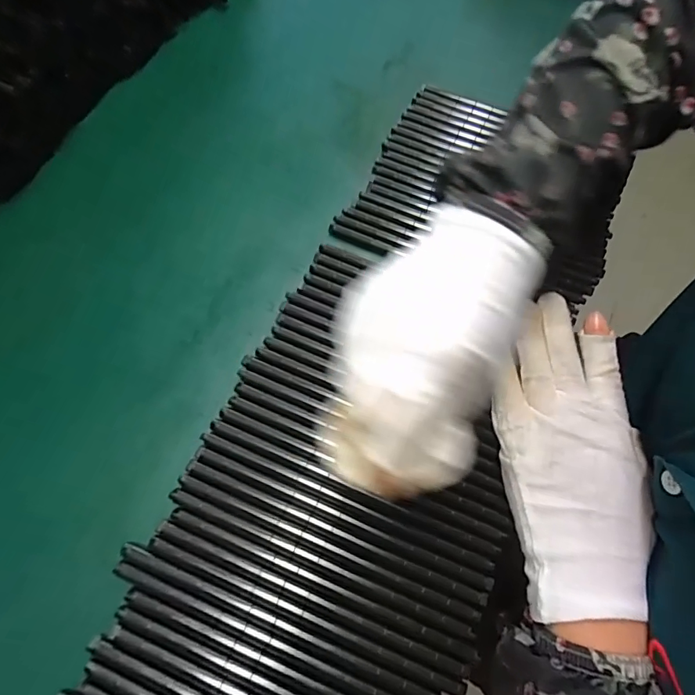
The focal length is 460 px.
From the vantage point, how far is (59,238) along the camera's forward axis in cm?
33.4

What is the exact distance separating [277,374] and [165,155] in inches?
7.66

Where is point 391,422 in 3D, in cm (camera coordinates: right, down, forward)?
(2.1, 3.2, 20.8)

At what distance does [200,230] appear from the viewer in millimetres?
327

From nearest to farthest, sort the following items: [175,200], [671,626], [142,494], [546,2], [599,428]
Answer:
1. [671,626]
2. [599,428]
3. [142,494]
4. [175,200]
5. [546,2]

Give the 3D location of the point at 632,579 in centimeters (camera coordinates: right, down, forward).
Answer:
(13.4, 10.8, 21.3)

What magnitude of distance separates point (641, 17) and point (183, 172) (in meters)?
0.30

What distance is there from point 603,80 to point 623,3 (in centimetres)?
4.0

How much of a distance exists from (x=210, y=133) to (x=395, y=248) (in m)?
0.17

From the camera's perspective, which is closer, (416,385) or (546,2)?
(416,385)

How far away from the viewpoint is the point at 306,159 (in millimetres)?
333

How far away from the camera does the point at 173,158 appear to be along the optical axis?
346 mm

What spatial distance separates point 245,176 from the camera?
1.090 feet

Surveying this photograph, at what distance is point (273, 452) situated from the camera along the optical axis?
0.28m

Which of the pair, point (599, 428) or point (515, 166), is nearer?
point (515, 166)

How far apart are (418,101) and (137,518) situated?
33.0 centimetres

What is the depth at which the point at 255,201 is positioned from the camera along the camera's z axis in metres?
0.32

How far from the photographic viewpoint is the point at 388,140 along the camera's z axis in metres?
0.33

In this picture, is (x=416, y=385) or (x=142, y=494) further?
(x=142, y=494)

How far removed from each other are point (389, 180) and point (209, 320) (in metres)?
0.15

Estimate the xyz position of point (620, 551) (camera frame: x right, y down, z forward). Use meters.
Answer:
(0.132, 0.097, 0.218)

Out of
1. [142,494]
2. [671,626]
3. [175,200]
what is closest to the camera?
[671,626]

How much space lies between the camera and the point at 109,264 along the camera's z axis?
327 mm
